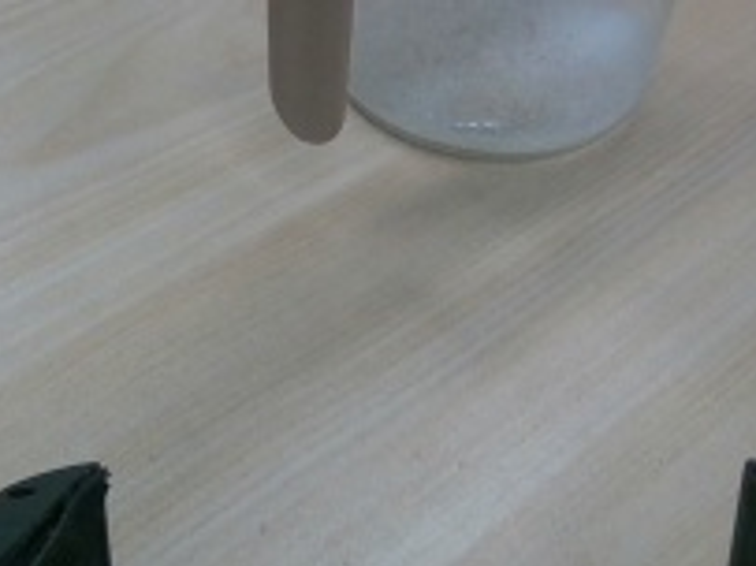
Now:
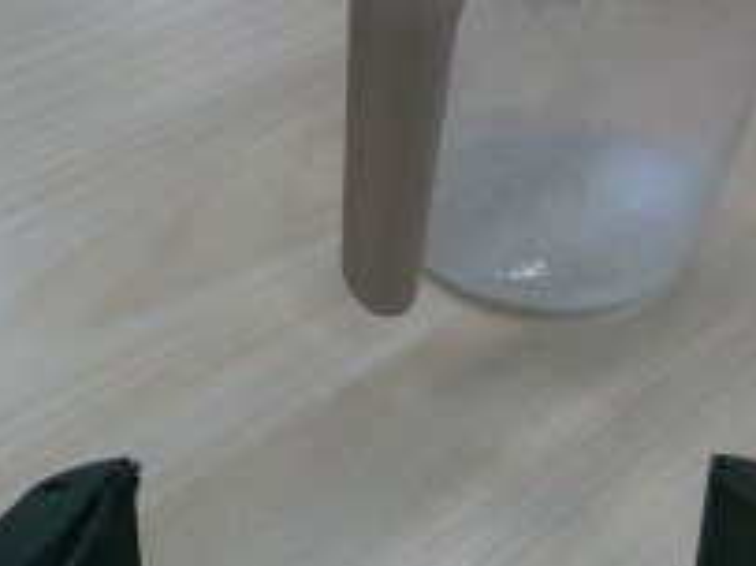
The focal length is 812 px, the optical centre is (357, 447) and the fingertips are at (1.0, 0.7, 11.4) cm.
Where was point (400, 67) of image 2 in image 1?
out of view
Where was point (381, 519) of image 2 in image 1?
[307, 347]
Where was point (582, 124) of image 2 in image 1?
out of view
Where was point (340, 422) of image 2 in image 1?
[273, 258]
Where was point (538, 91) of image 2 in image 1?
out of view
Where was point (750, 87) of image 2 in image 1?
out of view
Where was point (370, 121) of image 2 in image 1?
out of view
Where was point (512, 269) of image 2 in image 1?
[454, 113]
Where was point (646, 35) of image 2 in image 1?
out of view
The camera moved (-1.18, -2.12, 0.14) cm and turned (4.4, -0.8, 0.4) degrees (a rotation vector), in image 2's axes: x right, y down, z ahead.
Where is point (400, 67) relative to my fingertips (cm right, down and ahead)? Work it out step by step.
Match in image 1: out of view, so can't triangulate
Estimated depth: about 12.4 cm
Right of the camera = (x - centre x) * depth / focal length = (400 - 357) * 12.4 / 812 = 0.7 cm
Down from the camera = (y - centre y) * depth / focal length = (67 - 447) * 12.4 / 812 = -5.8 cm
Offset = (right, down, depth) - fingertips = (0.7, -5.8, 12.4) - (1.0, 0.7, 11.4) = (-0.3, -6.5, 1.0) cm
If I closed now, would that point be between the fingertips? no
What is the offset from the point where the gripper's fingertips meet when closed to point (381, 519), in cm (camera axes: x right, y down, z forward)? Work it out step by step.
Match in image 1: (307, 347)
Lens distortion: small
Without the rotation = (307, 347) rotated by (-4.4, 0.8, -0.4) degrees = (318, 410)
Shift in y = 410 - 519 = -109 px
Pixels from centre = 410 - 447 = -37 px
Depth = (focal length * move down - pixels from centre * move ahead) / shift = (812 * (-2.12) - (-37) * 0.14) / (-109) = (-1721.44 - (-5.18)) / (-109) = -1716.26 / (-109) = 15.7 cm
Right of the camera = (x - centre x) * depth / focal length = (381 - 357) * 15.7 / 812 = 0.5 cm
Down from the camera = (y - centre y) * depth / focal length = (519 - 447) * 15.7 / 812 = 1.4 cm
Offset = (right, down, depth) - fingertips = (0.5, 1.4, 15.7) - (1.0, 0.7, 11.4) = (-0.5, 0.7, 4.3) cm
If I closed now, would that point be between the fingertips? no
